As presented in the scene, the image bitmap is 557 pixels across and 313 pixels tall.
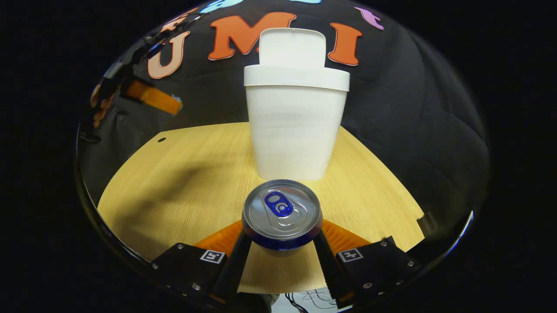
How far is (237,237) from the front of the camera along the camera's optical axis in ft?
0.331

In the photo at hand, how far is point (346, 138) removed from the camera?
53.1 centimetres

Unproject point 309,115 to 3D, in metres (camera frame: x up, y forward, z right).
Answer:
(0.092, 0.237, 0.055)

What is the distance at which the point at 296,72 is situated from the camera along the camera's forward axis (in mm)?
185

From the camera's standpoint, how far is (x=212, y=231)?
0.681ft

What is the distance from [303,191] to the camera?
0.351 feet

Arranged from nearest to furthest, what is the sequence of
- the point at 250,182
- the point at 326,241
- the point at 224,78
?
the point at 326,241 → the point at 250,182 → the point at 224,78

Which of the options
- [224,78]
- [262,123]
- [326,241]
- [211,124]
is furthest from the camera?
[211,124]

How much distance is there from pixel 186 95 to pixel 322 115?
24.94 inches

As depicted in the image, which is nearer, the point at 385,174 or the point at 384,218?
the point at 384,218

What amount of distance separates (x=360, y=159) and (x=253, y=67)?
42.0 centimetres

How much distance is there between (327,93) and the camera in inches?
8.00

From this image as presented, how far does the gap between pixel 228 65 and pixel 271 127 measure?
446 millimetres

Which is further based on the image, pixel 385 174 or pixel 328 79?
pixel 385 174

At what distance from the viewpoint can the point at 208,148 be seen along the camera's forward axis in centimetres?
44.9

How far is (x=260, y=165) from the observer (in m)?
0.331

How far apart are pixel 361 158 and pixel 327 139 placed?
0.236 meters

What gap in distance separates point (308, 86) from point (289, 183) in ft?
0.622

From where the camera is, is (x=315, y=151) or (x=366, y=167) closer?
(x=315, y=151)

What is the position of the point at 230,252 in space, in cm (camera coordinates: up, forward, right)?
(-7.7, 7.6, -3.5)

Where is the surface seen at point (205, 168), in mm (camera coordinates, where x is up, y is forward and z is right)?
(-28, 362, -212)

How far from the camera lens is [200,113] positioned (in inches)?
22.40

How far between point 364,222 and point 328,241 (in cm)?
20.0
